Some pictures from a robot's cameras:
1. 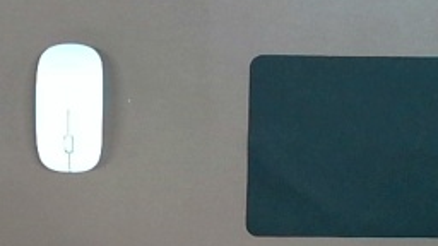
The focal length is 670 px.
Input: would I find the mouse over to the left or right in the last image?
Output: left
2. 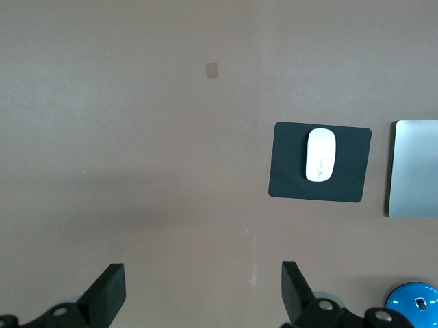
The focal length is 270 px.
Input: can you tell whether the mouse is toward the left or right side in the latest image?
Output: right
